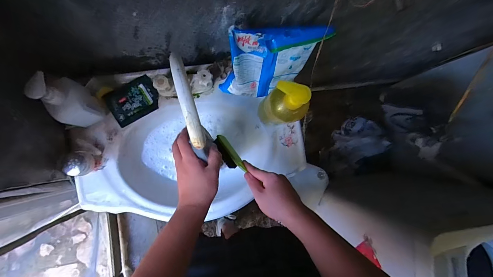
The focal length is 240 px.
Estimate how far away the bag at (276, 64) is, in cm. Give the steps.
Edges: (228, 34), (335, 34)
Real size across the view ≈ 24.5 cm
Apparent size = 335 − 228 = 107 px
Distance = focal length × real size ÷ apparent size = 240 × 24.5 ÷ 107 = 55.0 cm
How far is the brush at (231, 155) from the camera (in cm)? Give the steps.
Edges: (217, 135), (245, 172)
Real size across the view ≈ 11.0 cm
Apparent size = √((245 − 217)² + (172 − 135)²) = 46 px
Distance = focal length × real size ÷ apparent size = 240 × 11.0 ÷ 46 = 57.4 cm
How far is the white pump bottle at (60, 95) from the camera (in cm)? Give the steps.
Edges: (35, 72), (96, 122)
Real size across the view ≈ 16.5 cm
Apparent size = √((96 − 35)² + (122 − 72)²) = 79 px
Distance = focal length × real size ÷ apparent size = 240 × 16.5 ÷ 79 = 50.1 cm
